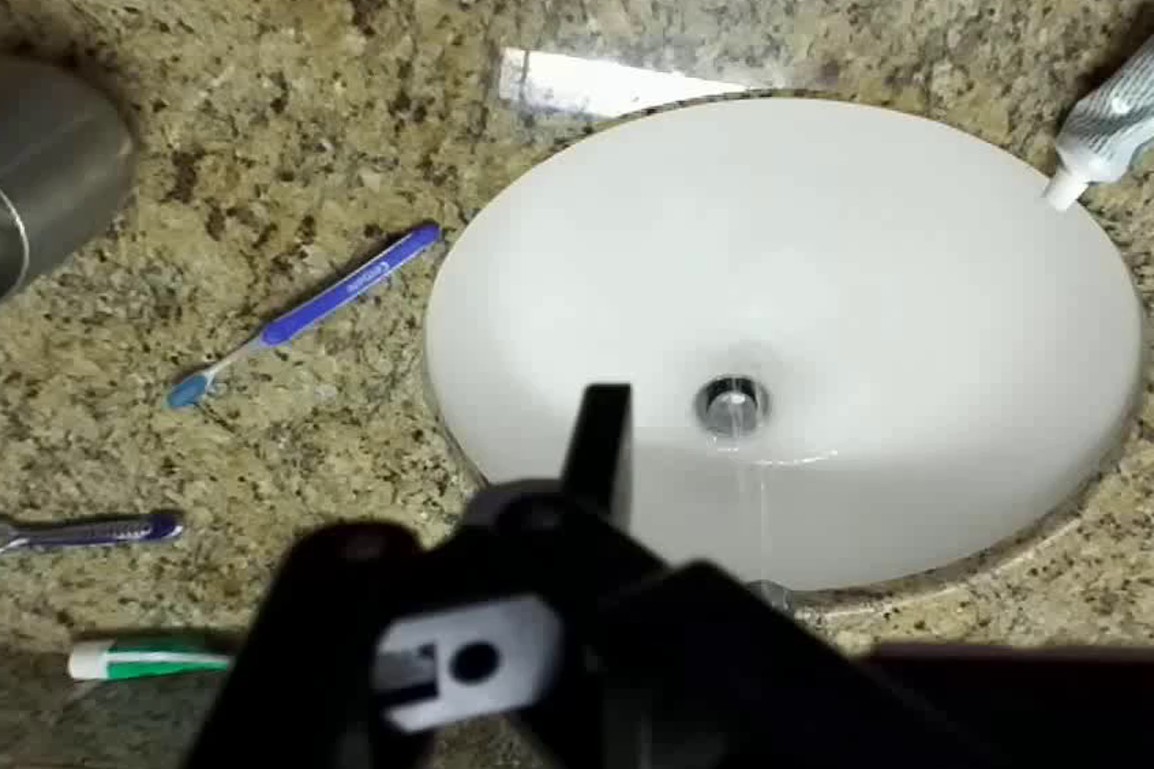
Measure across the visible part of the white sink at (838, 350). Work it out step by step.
Actual size: about 40.2 cm
Opposite edges: (462, 230), (1122, 442)
Size in pixels = sqrt((1122 - 462)^2 + (442 - 230)^2) = 693 px
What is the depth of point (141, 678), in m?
0.667
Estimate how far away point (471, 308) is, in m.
0.536
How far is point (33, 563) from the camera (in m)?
0.617
